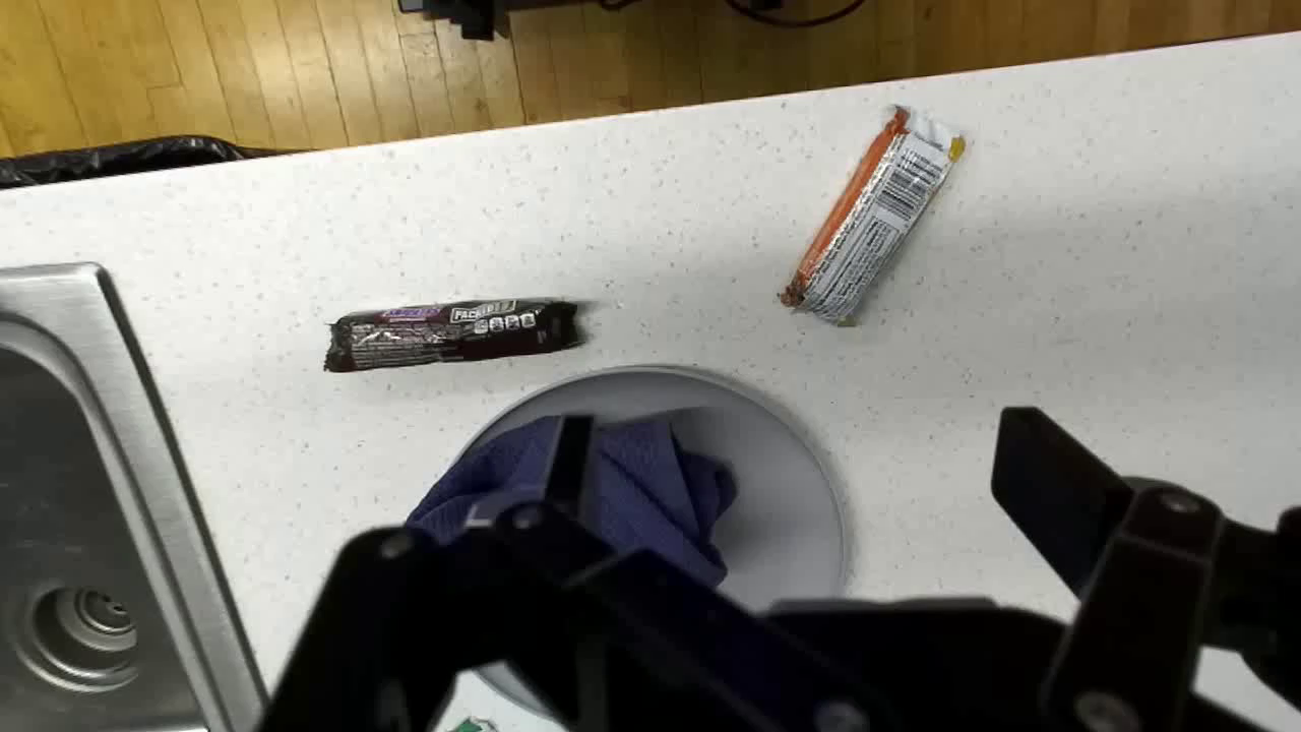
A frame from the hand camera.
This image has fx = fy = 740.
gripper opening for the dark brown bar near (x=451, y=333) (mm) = 32
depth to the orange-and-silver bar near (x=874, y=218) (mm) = 393
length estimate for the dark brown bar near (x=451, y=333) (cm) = 13.5
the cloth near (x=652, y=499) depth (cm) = 39.0
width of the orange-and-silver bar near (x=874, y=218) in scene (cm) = 4.2
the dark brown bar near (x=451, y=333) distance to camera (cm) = 40.1
